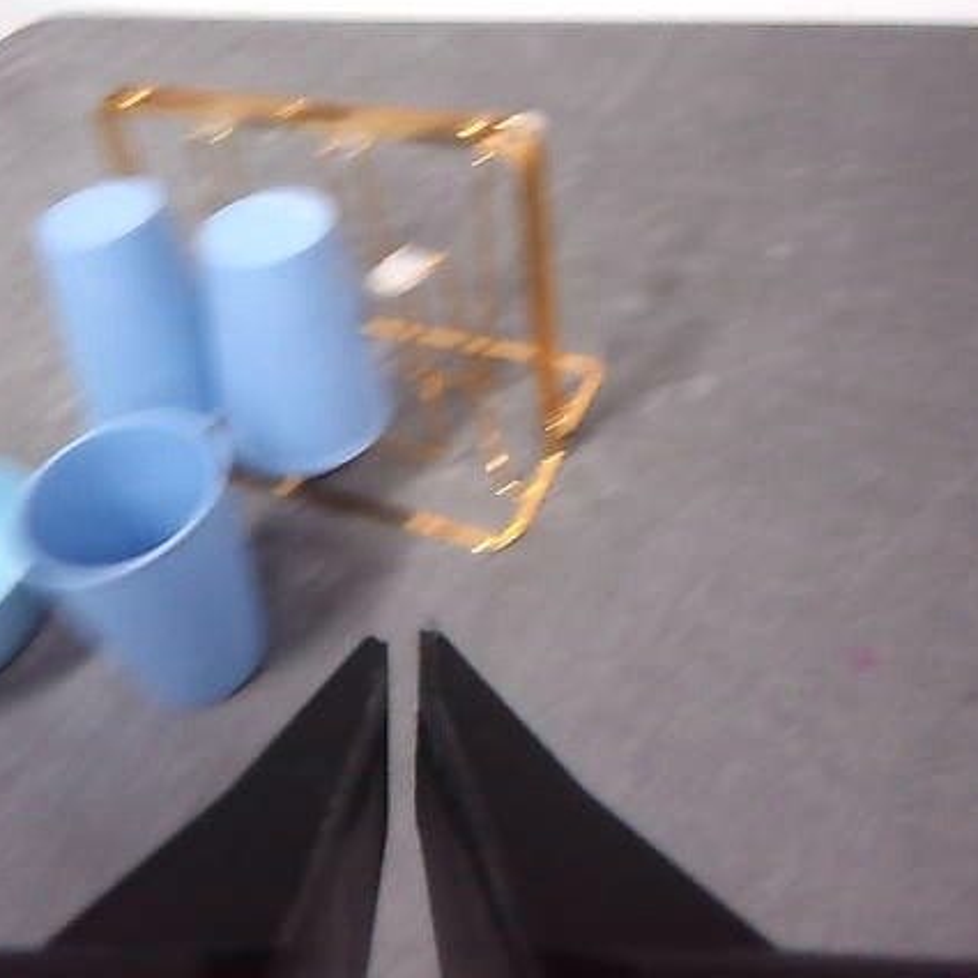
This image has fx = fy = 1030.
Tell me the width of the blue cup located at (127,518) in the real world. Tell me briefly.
The physical width of the blue cup located at (127,518) comes out to 7.9 cm.
